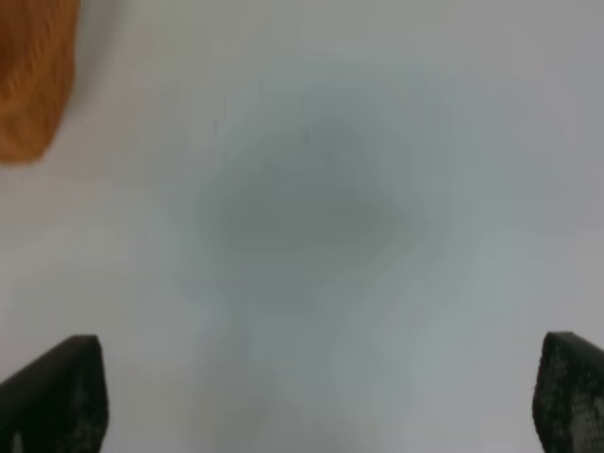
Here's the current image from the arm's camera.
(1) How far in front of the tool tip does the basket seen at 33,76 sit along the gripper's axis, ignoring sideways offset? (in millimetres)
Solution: Around 303 millimetres.
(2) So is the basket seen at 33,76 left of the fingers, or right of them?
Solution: Left.
